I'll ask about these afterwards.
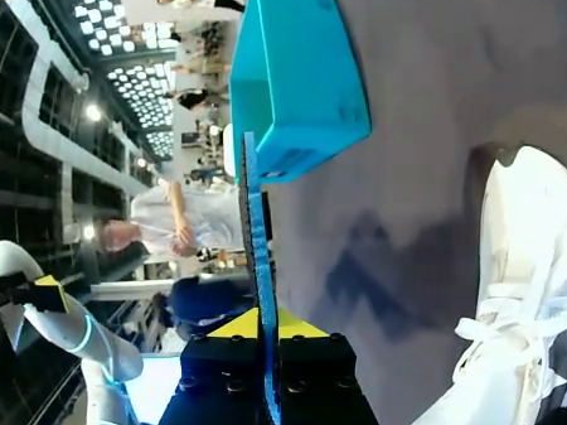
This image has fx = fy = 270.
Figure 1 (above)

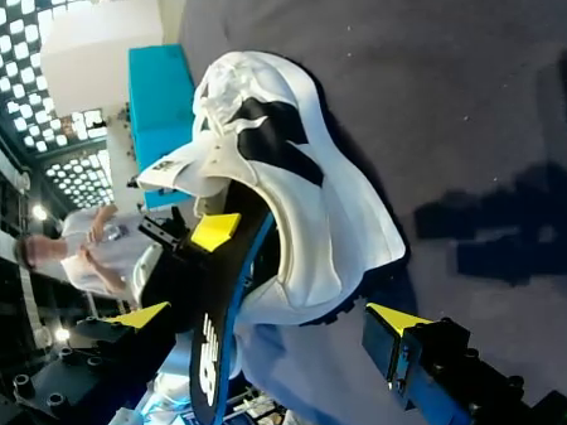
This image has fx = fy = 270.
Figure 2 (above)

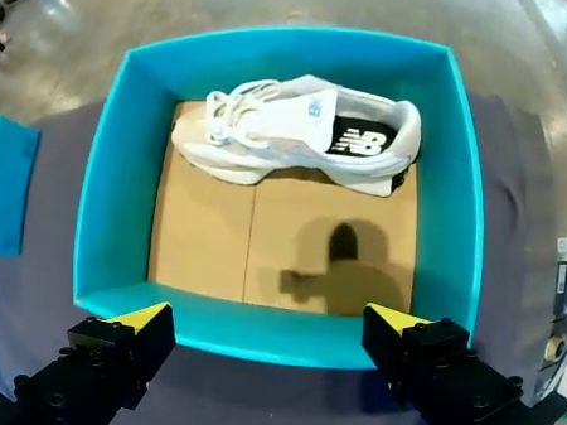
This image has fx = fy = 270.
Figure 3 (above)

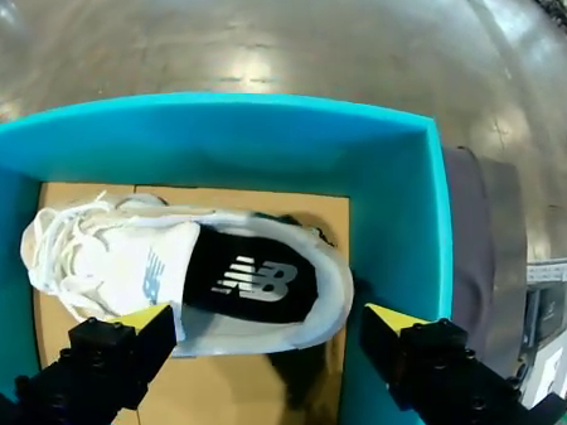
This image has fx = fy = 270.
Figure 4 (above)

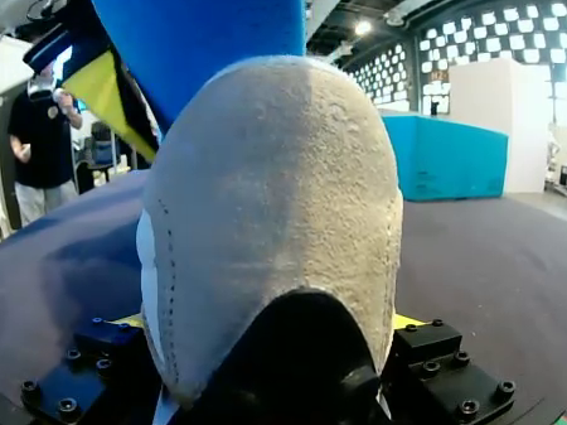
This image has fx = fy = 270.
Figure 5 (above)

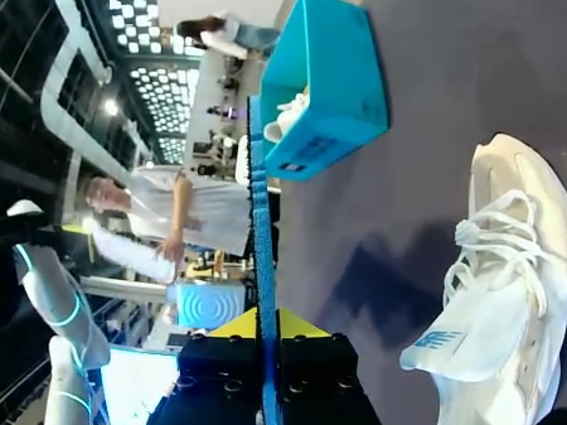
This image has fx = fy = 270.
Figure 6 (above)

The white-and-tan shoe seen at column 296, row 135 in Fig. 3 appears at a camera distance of 9.0 inches.
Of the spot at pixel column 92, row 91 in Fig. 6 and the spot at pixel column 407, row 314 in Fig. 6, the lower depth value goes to the spot at pixel column 407, row 314 in Fig. 6.
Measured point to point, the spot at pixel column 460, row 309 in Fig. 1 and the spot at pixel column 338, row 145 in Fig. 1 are 11.1 inches apart.
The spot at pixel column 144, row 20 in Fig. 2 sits 154.1 inches from the camera.
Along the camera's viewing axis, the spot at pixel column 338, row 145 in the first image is 15.3 inches out.
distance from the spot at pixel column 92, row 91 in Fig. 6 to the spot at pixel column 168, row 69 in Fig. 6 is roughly 83.9 inches
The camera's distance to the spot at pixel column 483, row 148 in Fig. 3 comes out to 12.4 inches.
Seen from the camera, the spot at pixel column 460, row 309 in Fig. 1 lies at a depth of 8.3 inches.
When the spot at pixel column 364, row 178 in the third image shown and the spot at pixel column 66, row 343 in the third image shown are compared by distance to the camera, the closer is the spot at pixel column 364, row 178 in the third image shown.
